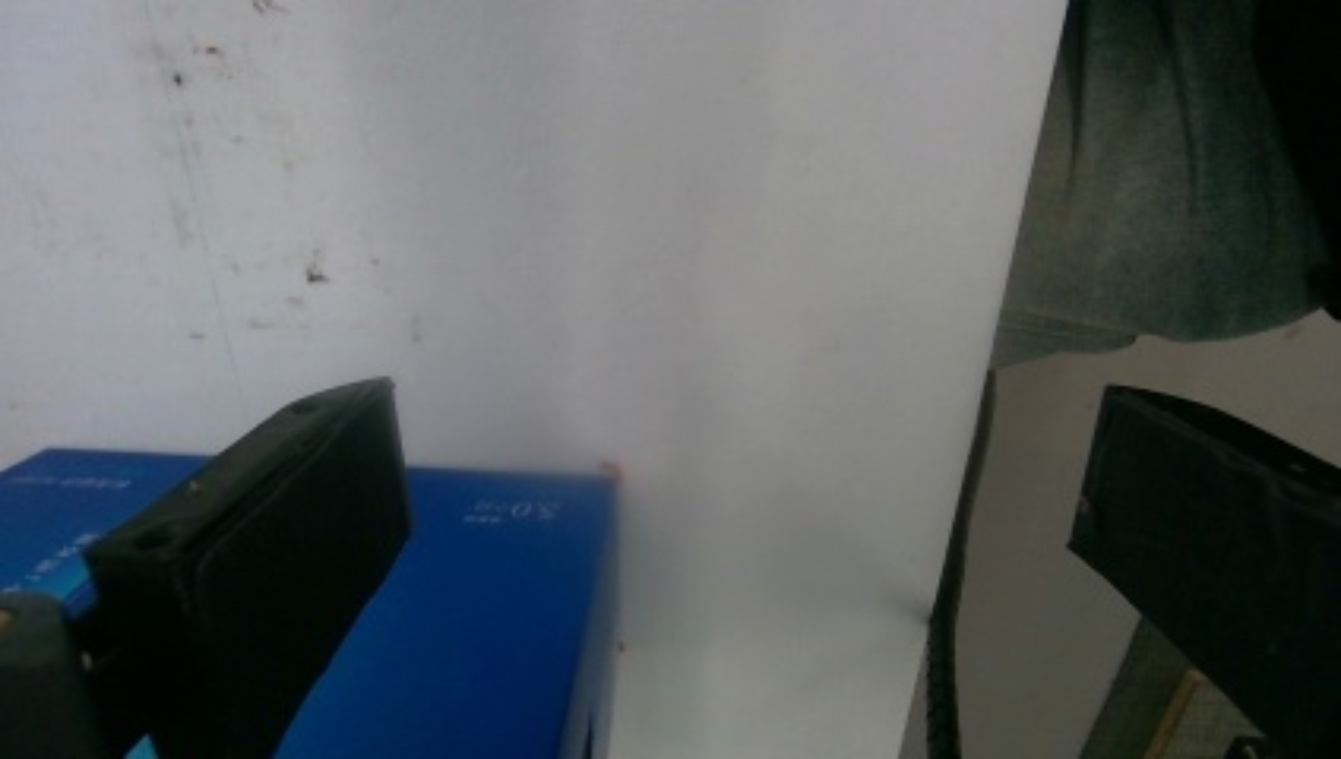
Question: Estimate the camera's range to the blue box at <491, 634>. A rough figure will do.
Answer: 20 cm or so.

